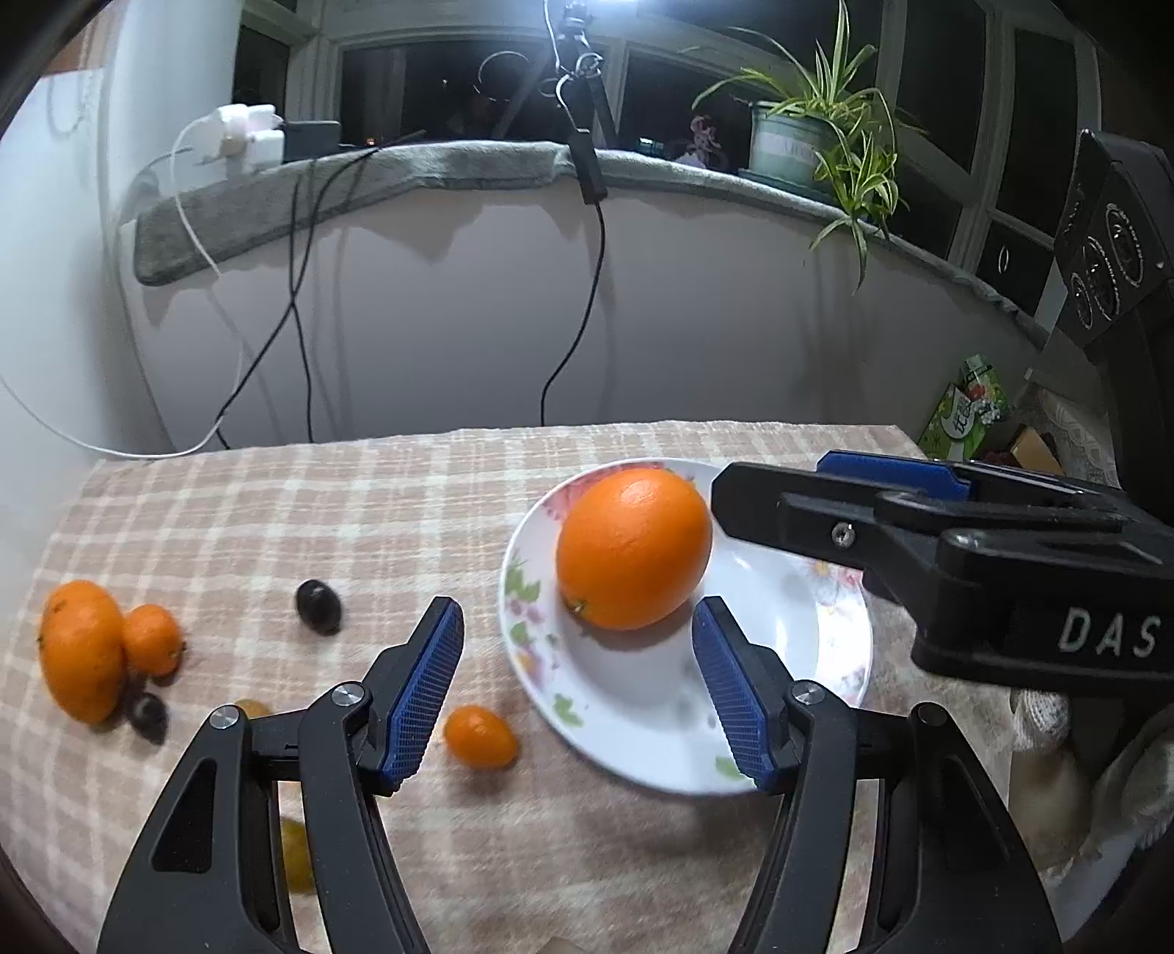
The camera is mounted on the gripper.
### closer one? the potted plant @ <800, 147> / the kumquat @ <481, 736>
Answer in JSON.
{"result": "kumquat"}

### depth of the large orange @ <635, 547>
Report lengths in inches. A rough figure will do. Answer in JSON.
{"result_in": 7}

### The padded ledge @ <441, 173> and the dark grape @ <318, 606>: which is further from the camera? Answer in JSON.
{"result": "padded ledge"}

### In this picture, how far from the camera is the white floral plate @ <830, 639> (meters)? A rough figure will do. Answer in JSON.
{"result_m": 0.19}

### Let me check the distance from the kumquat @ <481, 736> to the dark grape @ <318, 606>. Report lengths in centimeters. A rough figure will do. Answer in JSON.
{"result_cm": 10}

